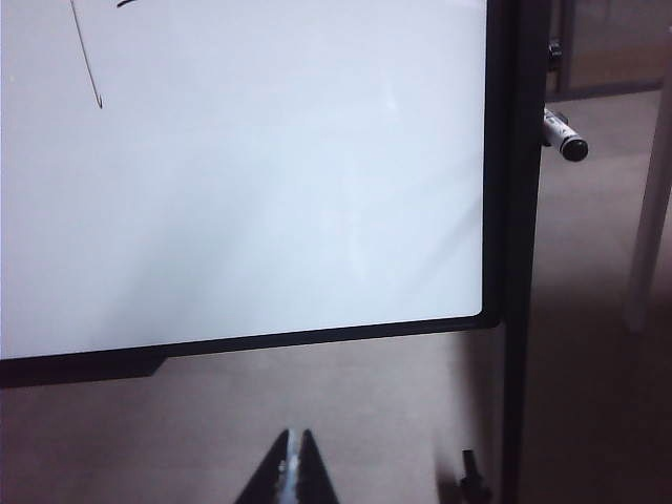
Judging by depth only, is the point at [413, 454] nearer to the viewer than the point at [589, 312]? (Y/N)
Y
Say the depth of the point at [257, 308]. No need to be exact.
around 45 centimeters
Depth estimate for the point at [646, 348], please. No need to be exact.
around 126 centimeters
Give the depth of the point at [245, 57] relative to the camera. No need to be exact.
around 33 centimeters
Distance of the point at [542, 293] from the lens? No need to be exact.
around 152 centimeters
